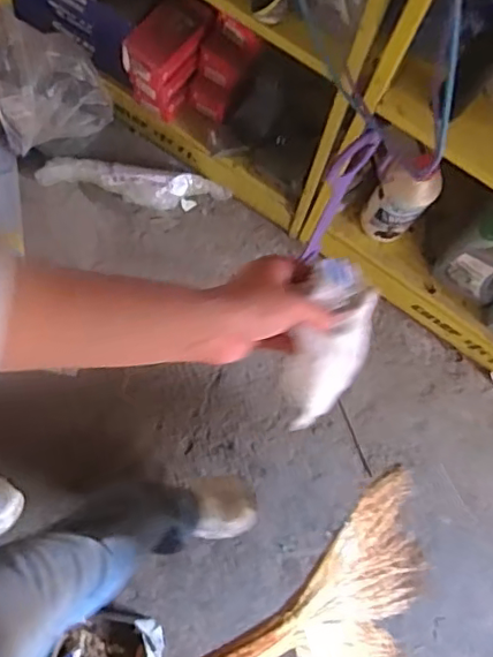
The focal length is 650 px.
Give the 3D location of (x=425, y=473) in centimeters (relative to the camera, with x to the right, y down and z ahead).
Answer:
(36.4, 30.0, 134.9)

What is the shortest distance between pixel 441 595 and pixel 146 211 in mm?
1010

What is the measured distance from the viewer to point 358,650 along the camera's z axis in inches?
38.64

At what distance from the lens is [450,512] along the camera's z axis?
132.7cm

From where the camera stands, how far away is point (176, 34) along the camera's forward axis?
48.00 inches

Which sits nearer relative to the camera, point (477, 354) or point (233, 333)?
point (233, 333)

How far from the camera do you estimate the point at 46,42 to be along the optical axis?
1354 millimetres

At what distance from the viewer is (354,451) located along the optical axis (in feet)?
4.349

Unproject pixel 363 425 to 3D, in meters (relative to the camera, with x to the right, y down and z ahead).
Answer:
(0.237, 0.204, 1.350)

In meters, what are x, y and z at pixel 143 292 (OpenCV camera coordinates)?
(-0.069, -0.023, 0.428)

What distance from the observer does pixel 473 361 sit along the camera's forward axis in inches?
54.29

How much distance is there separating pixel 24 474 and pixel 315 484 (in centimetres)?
60.7

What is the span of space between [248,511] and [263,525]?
0.451 ft

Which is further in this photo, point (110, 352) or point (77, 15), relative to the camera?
point (77, 15)

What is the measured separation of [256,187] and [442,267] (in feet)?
1.393

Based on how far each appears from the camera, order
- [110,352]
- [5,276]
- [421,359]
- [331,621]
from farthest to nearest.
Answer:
[421,359], [331,621], [110,352], [5,276]

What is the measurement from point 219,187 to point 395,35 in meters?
0.690

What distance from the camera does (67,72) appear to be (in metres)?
1.320

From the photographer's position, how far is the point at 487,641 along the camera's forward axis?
1265 millimetres

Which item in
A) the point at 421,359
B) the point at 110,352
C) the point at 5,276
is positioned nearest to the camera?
the point at 5,276

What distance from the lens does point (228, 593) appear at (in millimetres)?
1299

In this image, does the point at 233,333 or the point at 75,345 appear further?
the point at 233,333

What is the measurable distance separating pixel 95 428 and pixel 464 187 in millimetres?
883
